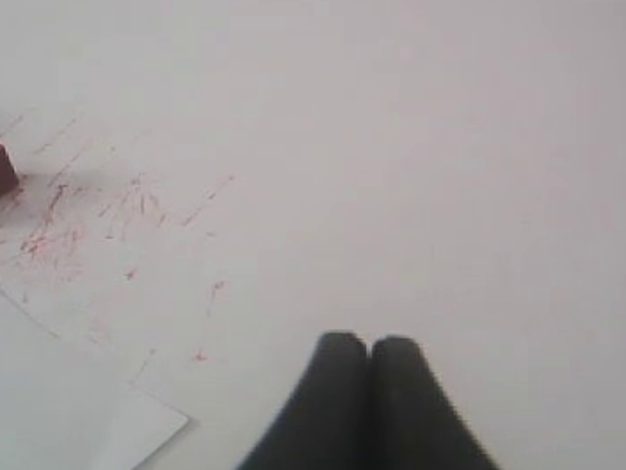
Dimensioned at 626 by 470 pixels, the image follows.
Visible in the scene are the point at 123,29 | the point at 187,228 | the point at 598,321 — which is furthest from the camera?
the point at 123,29

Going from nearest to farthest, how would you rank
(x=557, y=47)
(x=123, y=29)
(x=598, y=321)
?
(x=598, y=321)
(x=557, y=47)
(x=123, y=29)

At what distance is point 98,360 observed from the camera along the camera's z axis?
324mm

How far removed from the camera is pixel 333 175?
0.39 meters

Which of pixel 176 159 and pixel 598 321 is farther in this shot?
pixel 176 159

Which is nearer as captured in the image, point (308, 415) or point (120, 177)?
point (308, 415)

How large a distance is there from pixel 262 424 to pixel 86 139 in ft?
0.66

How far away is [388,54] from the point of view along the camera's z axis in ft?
1.51

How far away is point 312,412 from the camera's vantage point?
0.311 feet

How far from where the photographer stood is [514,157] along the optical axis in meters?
0.38

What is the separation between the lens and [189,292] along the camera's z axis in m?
0.34

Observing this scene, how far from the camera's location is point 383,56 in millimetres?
459

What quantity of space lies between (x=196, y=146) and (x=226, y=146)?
0.049 ft

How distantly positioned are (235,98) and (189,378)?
0.18 meters

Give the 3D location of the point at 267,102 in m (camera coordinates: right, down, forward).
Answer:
(-0.023, -0.067, 0.439)

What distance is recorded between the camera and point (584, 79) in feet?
1.37

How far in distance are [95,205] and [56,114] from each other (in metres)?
0.09

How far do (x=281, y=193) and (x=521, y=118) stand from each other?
0.12 meters

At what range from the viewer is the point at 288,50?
476 mm

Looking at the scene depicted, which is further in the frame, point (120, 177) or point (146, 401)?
point (120, 177)

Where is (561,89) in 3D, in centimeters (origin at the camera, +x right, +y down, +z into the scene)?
(12.0, -7.0, 41.4)

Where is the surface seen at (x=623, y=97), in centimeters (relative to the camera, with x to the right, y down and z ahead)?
(14.6, -6.5, 40.3)

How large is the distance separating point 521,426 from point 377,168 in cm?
14.5
